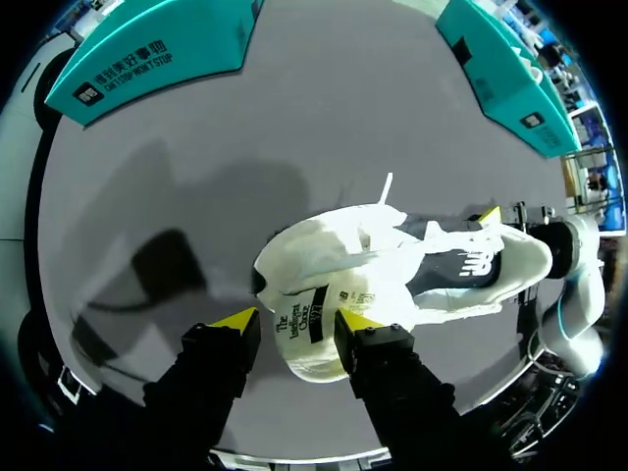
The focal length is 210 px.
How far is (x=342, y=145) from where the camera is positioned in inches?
8.12

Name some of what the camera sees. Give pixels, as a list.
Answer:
- raised tongue [308, 329]

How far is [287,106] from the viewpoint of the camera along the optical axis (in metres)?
0.20

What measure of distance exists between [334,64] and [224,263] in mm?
284

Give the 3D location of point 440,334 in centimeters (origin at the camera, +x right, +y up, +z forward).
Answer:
(17.8, -13.3, 20.9)

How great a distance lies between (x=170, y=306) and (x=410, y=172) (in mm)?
322

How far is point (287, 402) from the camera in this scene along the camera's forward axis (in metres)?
0.20

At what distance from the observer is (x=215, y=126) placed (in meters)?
0.20

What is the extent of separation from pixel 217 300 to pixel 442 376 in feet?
1.11

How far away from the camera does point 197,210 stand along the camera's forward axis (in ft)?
0.66

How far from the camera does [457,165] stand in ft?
0.69

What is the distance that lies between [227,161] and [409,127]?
22.0cm

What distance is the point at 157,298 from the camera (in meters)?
0.20

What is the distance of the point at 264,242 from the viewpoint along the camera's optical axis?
0.20 meters

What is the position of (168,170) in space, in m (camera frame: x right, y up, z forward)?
(-0.163, 0.075, 0.200)
